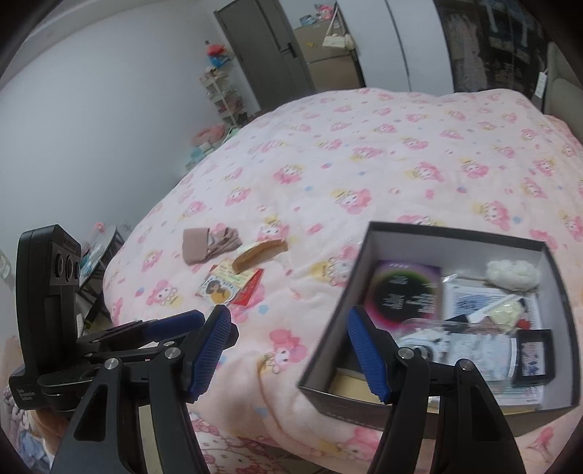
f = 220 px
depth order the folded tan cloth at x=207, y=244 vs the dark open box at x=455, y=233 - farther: folded tan cloth
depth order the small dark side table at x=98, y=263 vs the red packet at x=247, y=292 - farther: small dark side table
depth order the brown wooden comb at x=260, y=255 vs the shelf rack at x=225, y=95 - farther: shelf rack
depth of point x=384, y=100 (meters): 0.816
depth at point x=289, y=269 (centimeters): 42.0
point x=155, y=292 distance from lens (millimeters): 451
